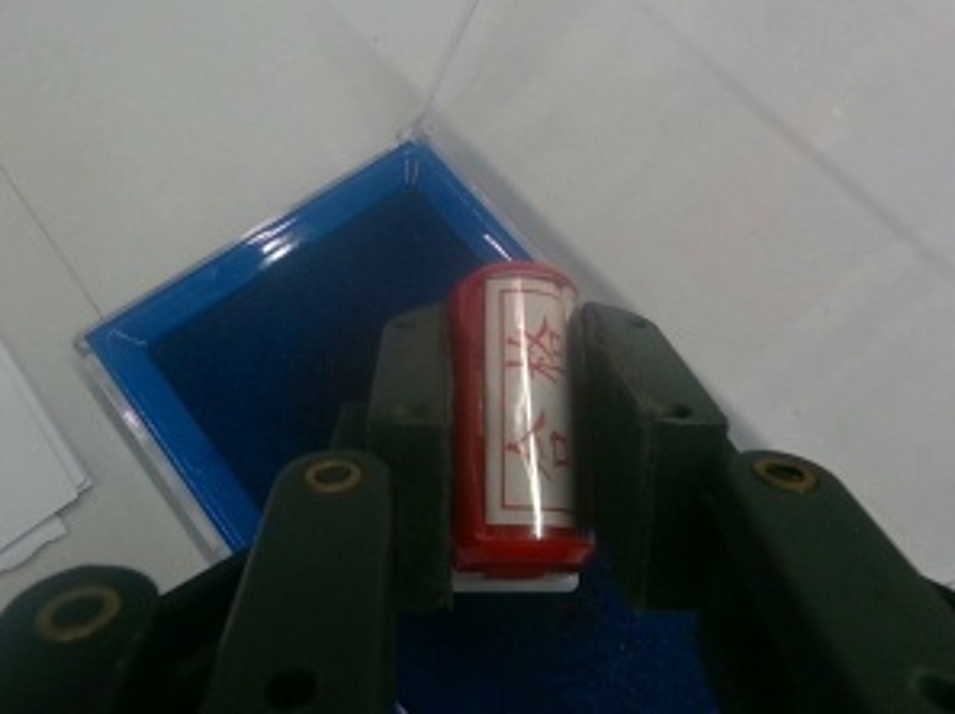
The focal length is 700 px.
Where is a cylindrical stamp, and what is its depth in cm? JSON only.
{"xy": [522, 541], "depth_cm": 8.4}
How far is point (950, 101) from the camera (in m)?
0.208
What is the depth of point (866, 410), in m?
0.164
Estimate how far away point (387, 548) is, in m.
0.061
